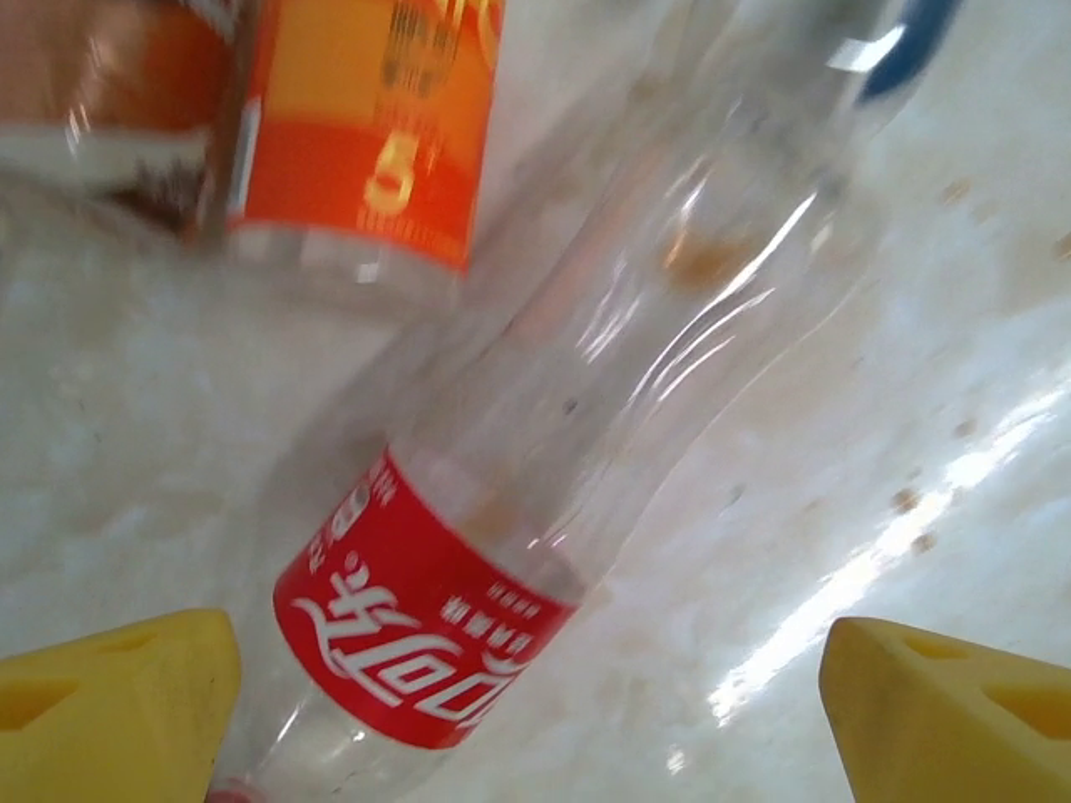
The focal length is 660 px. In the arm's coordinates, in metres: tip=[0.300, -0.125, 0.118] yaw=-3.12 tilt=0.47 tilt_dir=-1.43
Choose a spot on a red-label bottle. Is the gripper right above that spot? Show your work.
Red-label bottle: pixel (486, 569)
Going straight down, the gripper lands at: (542, 569)
Offset right in the image ≈ -0.012 m
Offset up in the image ≈ 0.001 m
Image right, in the arm's axes = (cos(yaw), sin(yaw)) = (cos(-3.12), sin(-3.12)) = (-1.000, -0.022)
Image up, in the arm's axes = (-sin(yaw), cos(yaw)) = (0.022, -1.000)
Move = offset right · image right + offset up · image up = -0.012 · (-1.000, -0.022) + 0.001 · (0.022, -1.000) = (0.012, -0.001) m
Goal = tip + move = (0.300, -0.125) + (0.012, -0.001) = (0.312, -0.126) m
Length of the move = √(0.012² + (-0.001)²) = 0.012 m
Lined up (within 0.02 m)? 0.012 < 0.02, so yes
